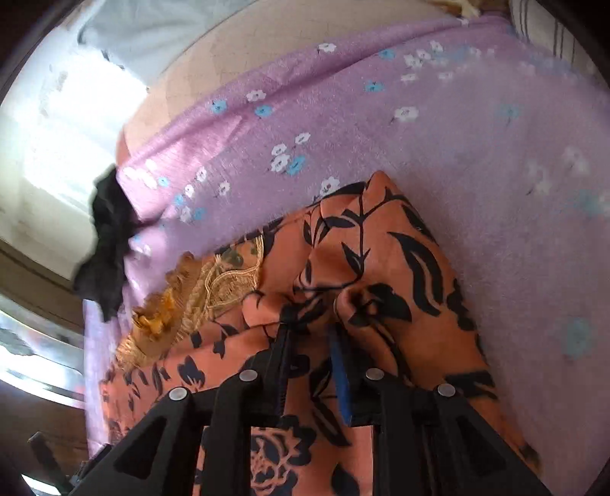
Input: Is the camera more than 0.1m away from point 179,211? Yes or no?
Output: Yes
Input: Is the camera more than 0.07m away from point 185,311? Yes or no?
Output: Yes
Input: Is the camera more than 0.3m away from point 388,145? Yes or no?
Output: No
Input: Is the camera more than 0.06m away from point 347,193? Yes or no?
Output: Yes
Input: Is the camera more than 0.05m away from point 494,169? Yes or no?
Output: Yes
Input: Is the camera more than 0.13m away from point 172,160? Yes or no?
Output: Yes
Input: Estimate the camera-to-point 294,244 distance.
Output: Around 0.135m
